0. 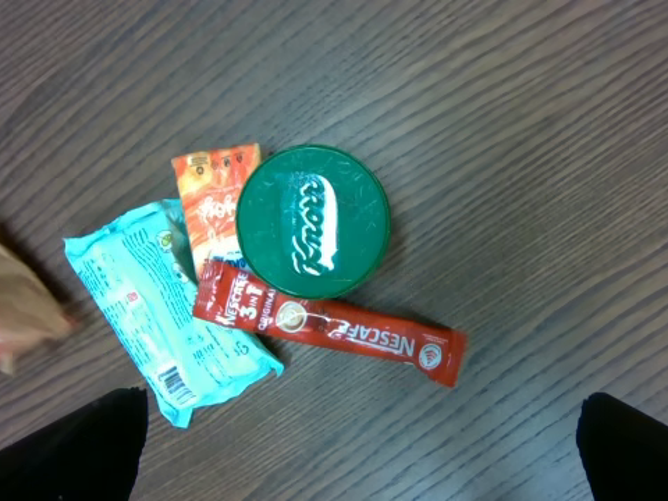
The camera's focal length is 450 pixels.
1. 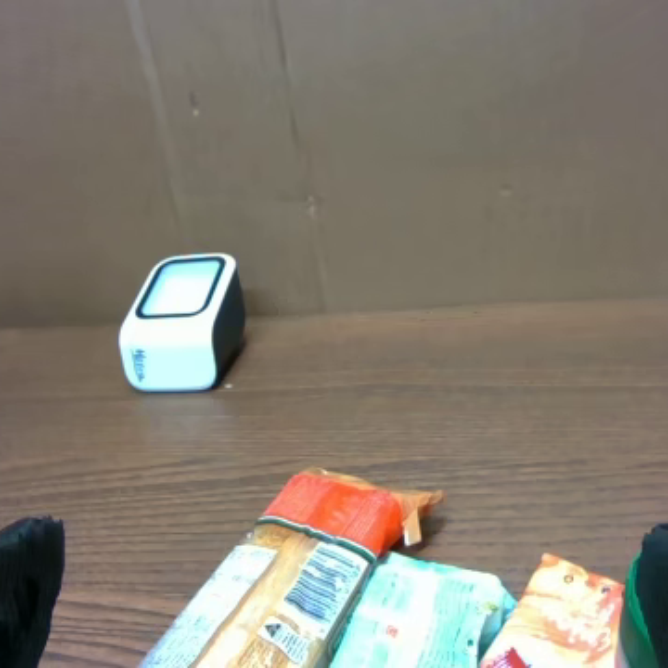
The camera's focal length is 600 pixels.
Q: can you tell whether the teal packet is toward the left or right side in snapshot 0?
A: left
